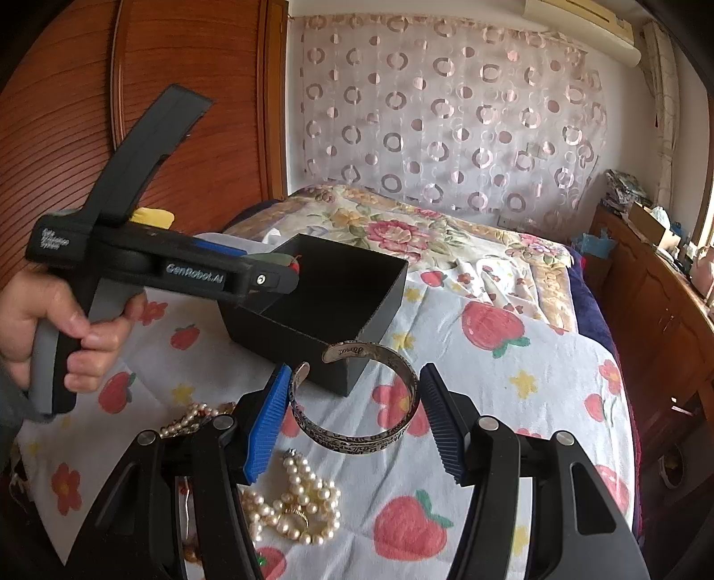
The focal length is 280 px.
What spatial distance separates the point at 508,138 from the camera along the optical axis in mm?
1399

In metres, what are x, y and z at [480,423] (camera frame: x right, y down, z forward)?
(0.039, 0.038, 0.073)

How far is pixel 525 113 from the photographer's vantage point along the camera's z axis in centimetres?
123.3

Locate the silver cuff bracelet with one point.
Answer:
[357,402]

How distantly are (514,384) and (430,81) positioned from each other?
1964mm

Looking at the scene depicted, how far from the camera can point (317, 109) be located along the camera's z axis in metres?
1.748

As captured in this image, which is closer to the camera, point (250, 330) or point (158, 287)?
point (158, 287)

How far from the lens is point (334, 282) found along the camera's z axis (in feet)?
0.967

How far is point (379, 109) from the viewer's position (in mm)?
1614

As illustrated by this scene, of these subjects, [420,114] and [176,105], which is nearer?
[176,105]

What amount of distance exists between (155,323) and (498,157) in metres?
2.014

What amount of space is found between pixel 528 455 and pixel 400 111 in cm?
205.6

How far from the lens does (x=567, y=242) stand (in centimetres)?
148.5

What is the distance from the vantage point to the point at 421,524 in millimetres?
128

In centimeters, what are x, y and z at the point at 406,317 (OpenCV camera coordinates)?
(5.2, 1.7, 27.9)

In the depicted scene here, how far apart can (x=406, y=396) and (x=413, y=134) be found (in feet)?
6.356

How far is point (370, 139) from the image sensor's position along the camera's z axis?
177.7cm

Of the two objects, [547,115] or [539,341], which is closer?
[539,341]

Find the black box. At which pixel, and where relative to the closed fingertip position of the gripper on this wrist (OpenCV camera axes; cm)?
(313, 312), offset (-4.4, -2.4, 14.6)
